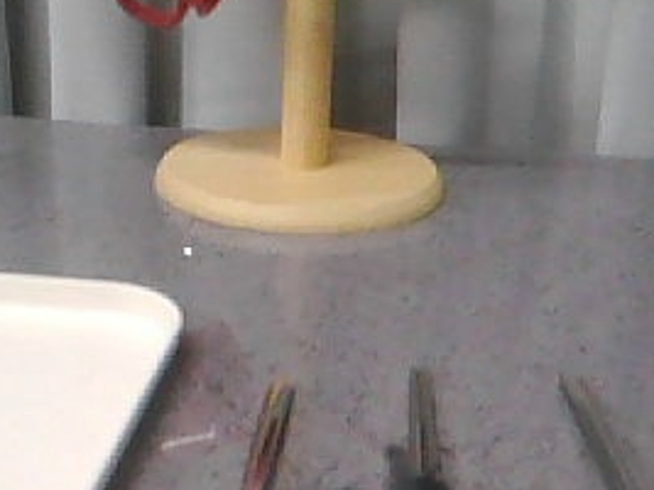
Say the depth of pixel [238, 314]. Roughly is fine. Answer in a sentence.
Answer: The camera is 479 millimetres from pixel [238, 314].
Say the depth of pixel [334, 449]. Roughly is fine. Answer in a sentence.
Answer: The camera is 383 millimetres from pixel [334, 449].
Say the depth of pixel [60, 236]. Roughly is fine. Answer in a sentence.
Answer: The camera is 554 millimetres from pixel [60, 236].
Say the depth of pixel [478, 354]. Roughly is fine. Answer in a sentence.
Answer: The camera is 453 millimetres from pixel [478, 354].
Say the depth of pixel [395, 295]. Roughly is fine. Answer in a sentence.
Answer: The camera is 504 millimetres from pixel [395, 295].
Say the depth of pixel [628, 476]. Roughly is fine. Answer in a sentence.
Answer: The camera is 371 millimetres from pixel [628, 476].
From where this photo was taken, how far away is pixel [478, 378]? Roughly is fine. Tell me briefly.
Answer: 433 millimetres, roughly.
